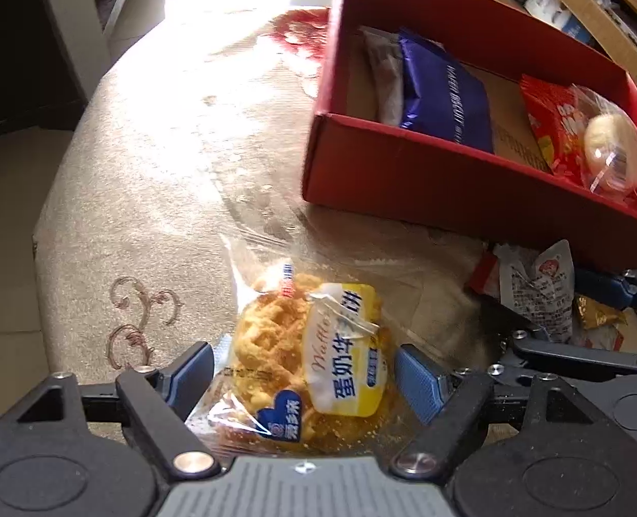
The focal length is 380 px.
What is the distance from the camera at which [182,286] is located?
0.178 meters

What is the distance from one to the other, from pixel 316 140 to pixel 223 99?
0.106 m

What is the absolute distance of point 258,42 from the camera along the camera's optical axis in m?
0.246

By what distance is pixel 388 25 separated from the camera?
25.0cm

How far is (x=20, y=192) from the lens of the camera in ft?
1.264

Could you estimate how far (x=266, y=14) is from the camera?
0.849 feet

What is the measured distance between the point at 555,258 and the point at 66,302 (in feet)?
0.871

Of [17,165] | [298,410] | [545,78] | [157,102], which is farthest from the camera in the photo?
[17,165]

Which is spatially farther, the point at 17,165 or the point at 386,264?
the point at 17,165

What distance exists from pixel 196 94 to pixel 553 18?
83.9cm

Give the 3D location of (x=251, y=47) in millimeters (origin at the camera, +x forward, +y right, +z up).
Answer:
(243, -48, 154)

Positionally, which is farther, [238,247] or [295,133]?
[295,133]

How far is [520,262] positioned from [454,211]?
60 mm

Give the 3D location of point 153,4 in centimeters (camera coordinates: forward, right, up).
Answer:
(64.7, -36.2, 57.0)

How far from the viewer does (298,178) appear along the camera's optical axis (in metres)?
0.209

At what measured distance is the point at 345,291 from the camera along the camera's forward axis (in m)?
0.137

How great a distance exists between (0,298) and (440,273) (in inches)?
21.16

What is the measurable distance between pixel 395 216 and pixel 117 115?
18.4 centimetres

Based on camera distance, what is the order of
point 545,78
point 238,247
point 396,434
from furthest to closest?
point 545,78 → point 238,247 → point 396,434

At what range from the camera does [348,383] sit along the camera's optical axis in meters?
0.123

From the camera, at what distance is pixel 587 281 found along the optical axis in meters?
0.184

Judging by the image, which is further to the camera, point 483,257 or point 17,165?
point 17,165

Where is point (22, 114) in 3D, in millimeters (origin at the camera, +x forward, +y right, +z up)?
(336, -363, 179)
